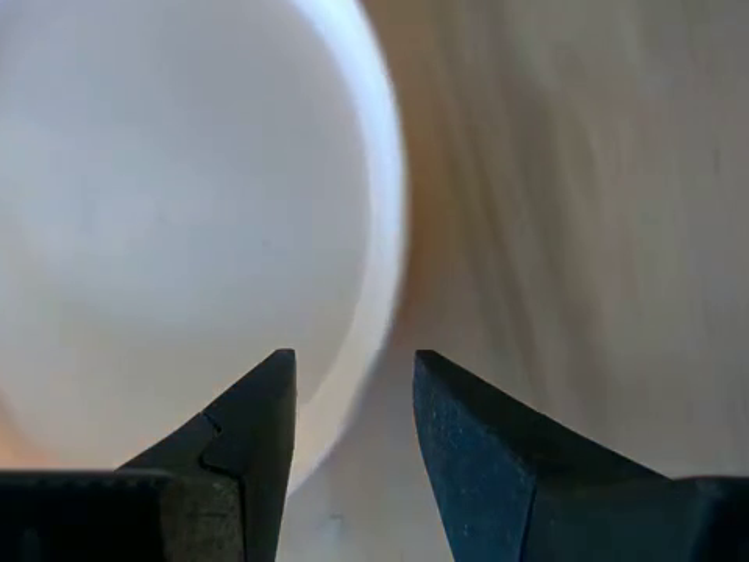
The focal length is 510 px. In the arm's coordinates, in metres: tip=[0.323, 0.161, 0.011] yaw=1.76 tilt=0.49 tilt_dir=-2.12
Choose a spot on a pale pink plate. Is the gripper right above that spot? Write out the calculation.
Pale pink plate: at (125, 219)
Going straight down, the gripper lands at: (375, 364)
Gap right in the image ~ -0.078 m
Gap up in the image ~ 0.037 m
Image right, in the arm's axes = (cos(yaw), sin(yaw)) = (cos(1.76), sin(1.76)) = (-0.188, 0.982)
Image up, in the arm's axes = (-sin(yaw), cos(yaw)) = (-0.982, -0.188)
Move = gap right * image right + gap up * image up = -0.078 * (-0.188, 0.982) + 0.037 * (-0.982, -0.188) = (-0.022, -0.084) m
Target = tip + move = (0.323, 0.161) + (-0.022, -0.084) = (0.301, 0.077) m
Distance to move = sqrt((-0.022)**2 + (-0.084)**2) = 0.087 m
Lined up (within 0.02 m)? 0.087 >= 0.02, so no
